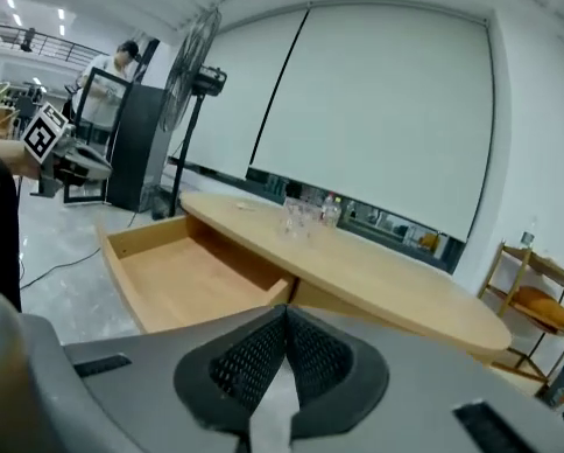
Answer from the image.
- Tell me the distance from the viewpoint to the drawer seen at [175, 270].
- 33.6 cm
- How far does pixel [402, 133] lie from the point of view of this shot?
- 91.7 cm
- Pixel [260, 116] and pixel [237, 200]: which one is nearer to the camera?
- pixel [237, 200]
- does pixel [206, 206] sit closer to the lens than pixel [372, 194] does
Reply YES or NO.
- YES
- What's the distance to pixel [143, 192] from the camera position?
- 126.0 cm
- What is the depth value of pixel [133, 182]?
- 119.9 cm
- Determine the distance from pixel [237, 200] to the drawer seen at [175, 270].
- 40.9 cm
